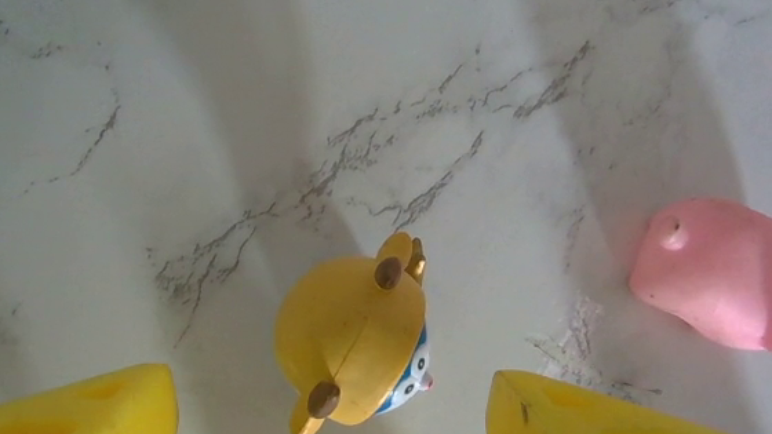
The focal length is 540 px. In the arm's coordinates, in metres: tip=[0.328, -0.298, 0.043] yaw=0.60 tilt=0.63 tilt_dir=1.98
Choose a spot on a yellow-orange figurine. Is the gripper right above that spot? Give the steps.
Yellow-orange figurine: pixel (352, 345)
Spot straight below the gripper: (334, 397)
Gap right in the image ≈ 0.001 m
Gap up in the image ≈ 0.010 m
Image right, in the arm's axes = (cos(yaw), sin(yaw)) = (cos(0.60), sin(0.60)) = (0.825, 0.565)
Image up, in the arm's axes = (-sin(yaw), cos(yaw)) = (-0.565, 0.825)
Move = gap right × image right + gap up × image up = 0.001 × (0.825, 0.565) + 0.010 × (-0.565, 0.825) = (-0.005, 0.009) m
Target = tip + move = (0.328, -0.298) + (-0.005, 0.009) = (0.323, -0.289) m
Distance to move = √((-0.005)² + 0.009²) = 0.010 m
Lined up (within 0.02 m)? 0.010 < 0.02, so yes
